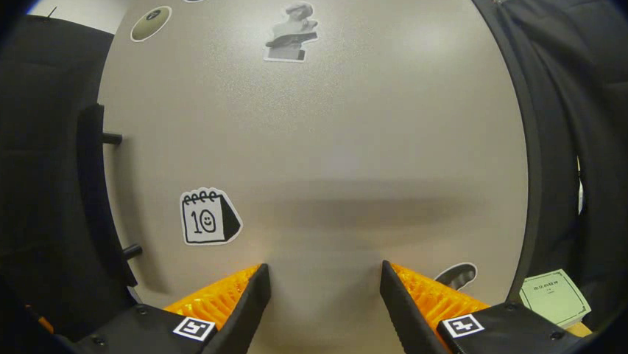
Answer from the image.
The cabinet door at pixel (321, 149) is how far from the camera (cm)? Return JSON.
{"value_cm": 14.3}
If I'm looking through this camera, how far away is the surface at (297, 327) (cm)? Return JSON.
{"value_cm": 13.9}
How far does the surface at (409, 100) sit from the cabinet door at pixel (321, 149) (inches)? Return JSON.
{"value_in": 2.9}
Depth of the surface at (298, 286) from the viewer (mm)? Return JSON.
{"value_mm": 141}
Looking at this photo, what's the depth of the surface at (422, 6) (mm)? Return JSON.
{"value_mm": 151}
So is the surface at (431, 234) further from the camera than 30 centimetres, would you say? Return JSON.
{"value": false}
